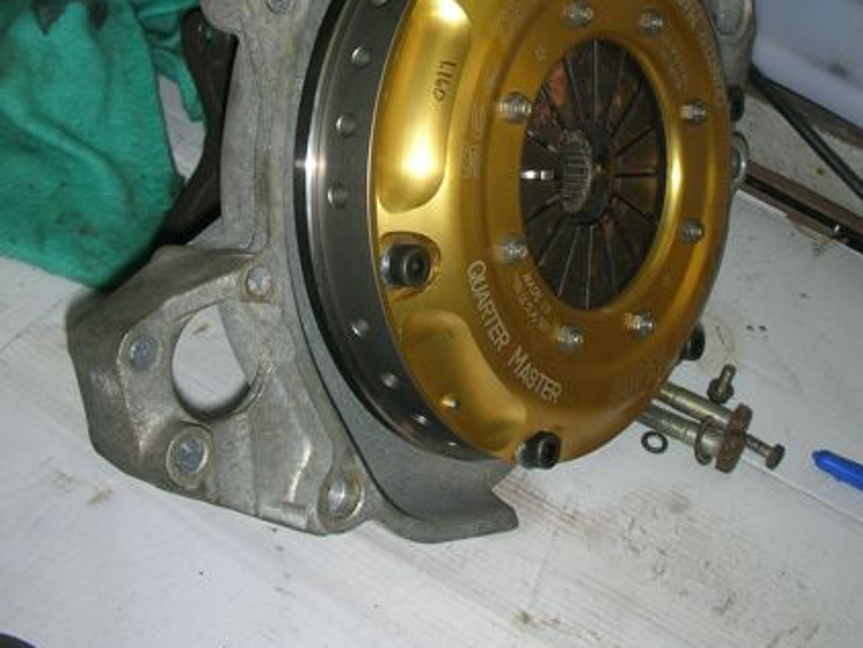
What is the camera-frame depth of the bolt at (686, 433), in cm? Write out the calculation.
Opposite edges: (639, 422), (744, 447)
True span parallel to the image plane: about 4.8 cm
Span in pixels = sqrt((744 - 639)^2 + (447 - 422)^2) = 108 px
Focal length: about 1320 px
Distance from the camera = focal length * true span / span in pixels = 1320 * 4.8 / 108 = 58.7 cm
